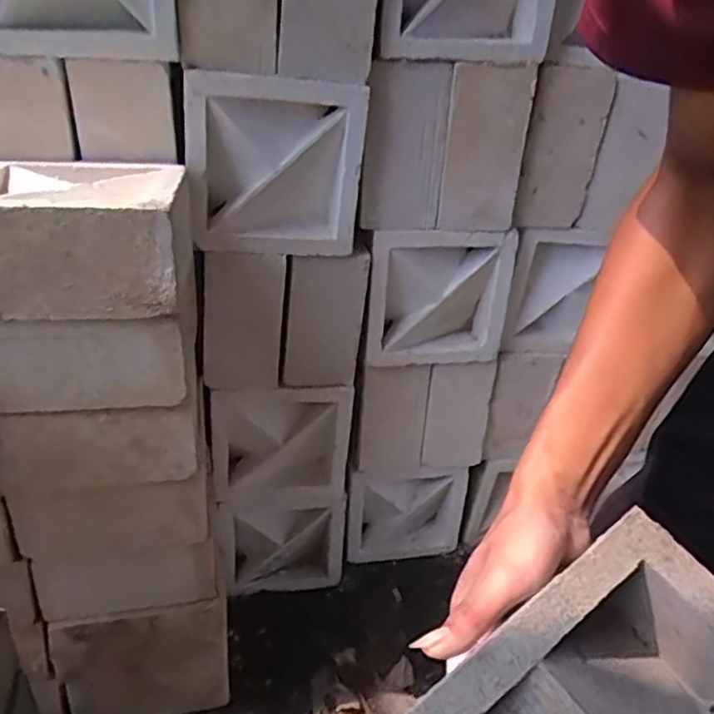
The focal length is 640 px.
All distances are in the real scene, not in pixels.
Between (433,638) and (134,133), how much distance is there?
2.275 feet

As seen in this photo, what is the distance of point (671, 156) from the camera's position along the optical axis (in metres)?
0.41

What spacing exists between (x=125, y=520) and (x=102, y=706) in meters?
0.30

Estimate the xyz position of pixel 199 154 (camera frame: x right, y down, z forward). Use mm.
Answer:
(-188, -242, 761)

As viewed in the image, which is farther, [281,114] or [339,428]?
[339,428]

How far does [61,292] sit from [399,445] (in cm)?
60.4

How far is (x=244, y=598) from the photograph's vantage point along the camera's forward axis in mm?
1056

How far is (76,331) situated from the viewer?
56.8cm

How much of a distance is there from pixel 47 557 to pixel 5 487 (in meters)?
0.11

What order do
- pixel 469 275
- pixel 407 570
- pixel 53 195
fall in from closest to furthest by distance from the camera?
pixel 53 195, pixel 469 275, pixel 407 570

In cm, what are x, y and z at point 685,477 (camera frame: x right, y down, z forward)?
(26.4, 9.7, 51.4)

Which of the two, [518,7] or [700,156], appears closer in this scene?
[700,156]

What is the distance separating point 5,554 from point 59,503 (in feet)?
0.29

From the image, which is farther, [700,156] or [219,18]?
[219,18]

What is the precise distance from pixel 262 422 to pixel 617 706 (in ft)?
2.17

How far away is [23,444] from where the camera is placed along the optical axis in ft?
2.05

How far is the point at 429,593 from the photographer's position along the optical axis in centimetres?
108.9

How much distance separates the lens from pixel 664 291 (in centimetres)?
41.4

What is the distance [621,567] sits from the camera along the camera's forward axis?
33.3cm

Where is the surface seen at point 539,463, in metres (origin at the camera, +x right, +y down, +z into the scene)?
(0.114, 0.067, 0.400)

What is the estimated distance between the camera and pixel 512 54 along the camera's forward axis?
0.77 meters

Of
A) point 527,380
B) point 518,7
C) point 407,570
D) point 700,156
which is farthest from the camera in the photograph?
point 407,570

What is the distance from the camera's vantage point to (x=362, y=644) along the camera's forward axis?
3.264 ft
